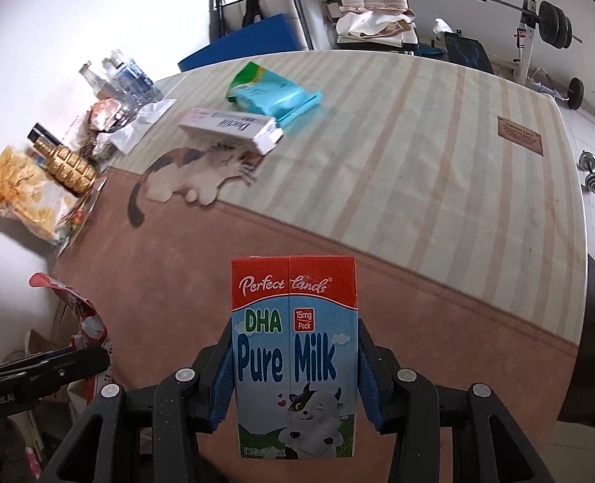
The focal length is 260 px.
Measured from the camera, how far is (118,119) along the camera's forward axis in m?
0.614

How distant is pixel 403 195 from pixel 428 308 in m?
0.124

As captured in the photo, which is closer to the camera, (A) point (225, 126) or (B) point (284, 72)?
(A) point (225, 126)

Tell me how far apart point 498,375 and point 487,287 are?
86mm

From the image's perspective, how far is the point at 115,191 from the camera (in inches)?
18.81

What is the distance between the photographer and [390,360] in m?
0.082

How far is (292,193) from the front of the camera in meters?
0.311

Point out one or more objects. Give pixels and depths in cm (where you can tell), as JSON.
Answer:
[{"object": "barbell rack", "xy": [544, 15]}, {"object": "table", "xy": [446, 181], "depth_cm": 25.7}]

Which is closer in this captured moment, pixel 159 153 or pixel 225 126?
pixel 225 126

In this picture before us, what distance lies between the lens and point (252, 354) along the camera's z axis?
93mm

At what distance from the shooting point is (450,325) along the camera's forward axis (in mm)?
200

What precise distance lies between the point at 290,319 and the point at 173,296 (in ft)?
0.861

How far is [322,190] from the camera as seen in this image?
0.299 m

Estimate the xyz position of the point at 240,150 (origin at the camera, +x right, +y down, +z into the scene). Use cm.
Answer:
(-8.7, -14.0, 37.8)

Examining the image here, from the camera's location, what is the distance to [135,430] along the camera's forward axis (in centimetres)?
5.7

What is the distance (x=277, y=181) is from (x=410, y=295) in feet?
0.684

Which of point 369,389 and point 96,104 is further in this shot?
point 96,104

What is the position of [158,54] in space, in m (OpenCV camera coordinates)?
(-0.536, -0.747, 0.727)
